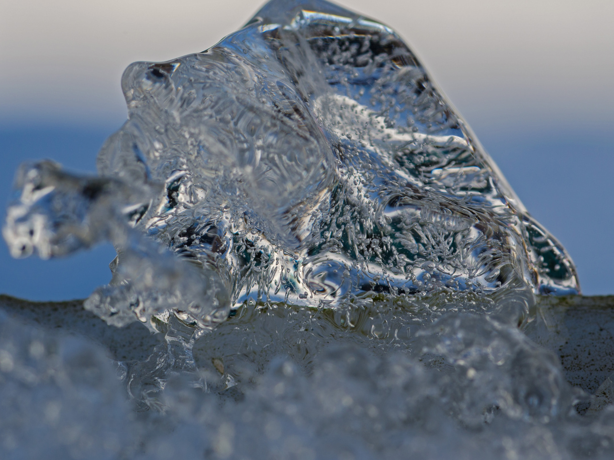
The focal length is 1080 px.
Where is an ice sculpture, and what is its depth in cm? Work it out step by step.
Pixel: (289, 180)
Edges: (19, 176), (507, 184)
Size in the image = √((507 − 19)² + (184 − 176)²) = 488 px
Real size ≈ 11.5 cm
Distance from the camera = focal length × real size ÷ size in the image = 1080 × 11.5 ÷ 488 = 25.5 cm
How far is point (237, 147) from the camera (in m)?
0.241
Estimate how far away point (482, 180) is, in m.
0.262
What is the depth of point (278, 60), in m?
0.263
